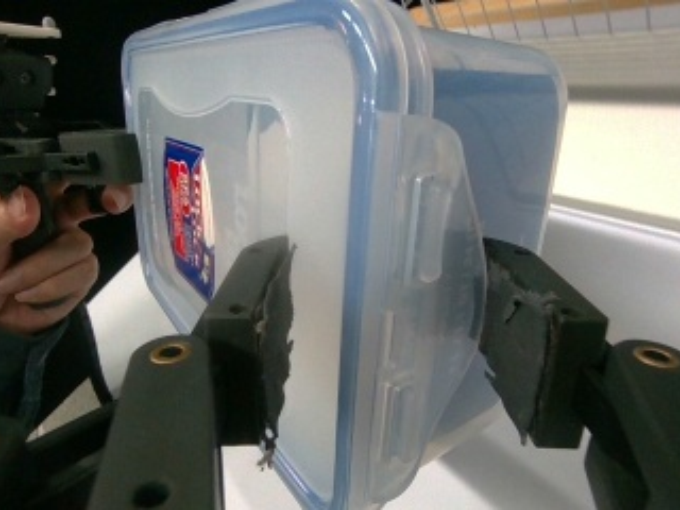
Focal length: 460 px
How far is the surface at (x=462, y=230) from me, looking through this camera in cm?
8.9 centimetres
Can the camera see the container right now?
yes
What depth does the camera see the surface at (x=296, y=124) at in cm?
9.5 centimetres
